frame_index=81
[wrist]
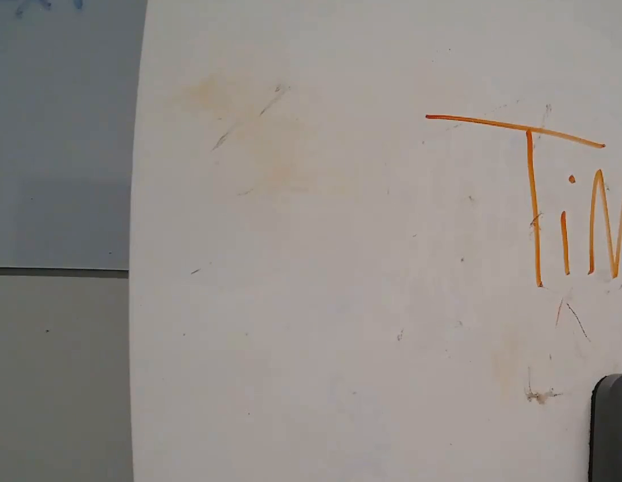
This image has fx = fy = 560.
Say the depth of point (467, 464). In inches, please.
13.8

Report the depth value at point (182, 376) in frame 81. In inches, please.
12.3

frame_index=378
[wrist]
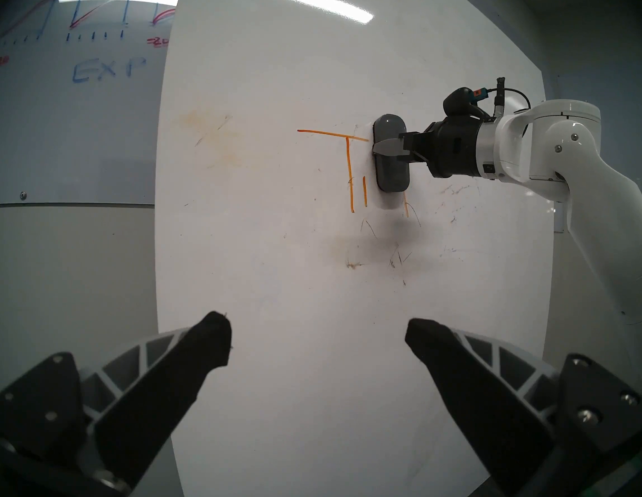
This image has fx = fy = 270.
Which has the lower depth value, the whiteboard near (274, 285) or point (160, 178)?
point (160, 178)

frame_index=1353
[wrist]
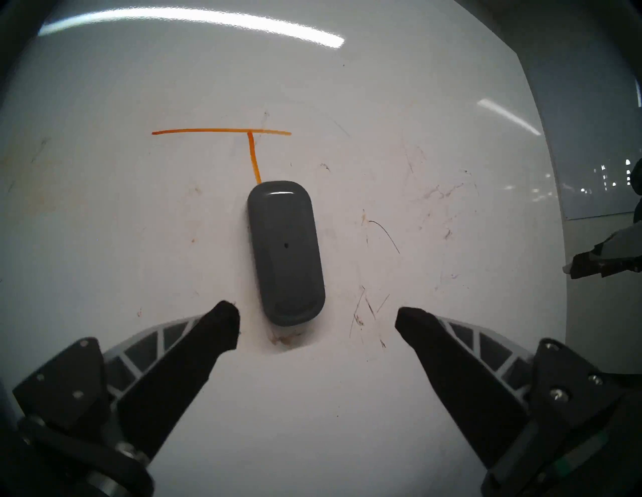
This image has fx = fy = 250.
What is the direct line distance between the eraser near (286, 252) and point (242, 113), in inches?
5.5

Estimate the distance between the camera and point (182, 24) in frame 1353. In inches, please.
7.6

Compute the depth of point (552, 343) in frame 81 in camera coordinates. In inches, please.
15.0

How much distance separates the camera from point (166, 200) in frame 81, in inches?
12.8

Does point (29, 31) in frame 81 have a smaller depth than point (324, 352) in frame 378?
no

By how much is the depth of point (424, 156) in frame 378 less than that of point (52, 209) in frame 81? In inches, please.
8.4

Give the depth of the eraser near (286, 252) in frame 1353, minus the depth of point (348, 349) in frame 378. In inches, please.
-8.7

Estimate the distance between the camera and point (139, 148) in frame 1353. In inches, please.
7.0

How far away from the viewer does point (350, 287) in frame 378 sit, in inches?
16.6

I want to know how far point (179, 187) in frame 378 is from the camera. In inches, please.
11.5

